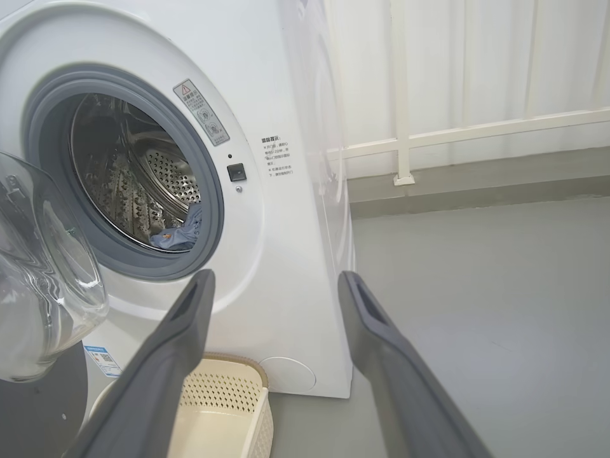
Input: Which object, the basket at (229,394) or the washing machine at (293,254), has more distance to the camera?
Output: the basket
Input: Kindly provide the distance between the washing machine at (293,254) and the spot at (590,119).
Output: 112 cm
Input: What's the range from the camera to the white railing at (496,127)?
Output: 104 cm
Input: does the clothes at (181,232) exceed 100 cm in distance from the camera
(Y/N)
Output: N
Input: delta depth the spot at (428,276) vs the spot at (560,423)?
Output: 36 cm
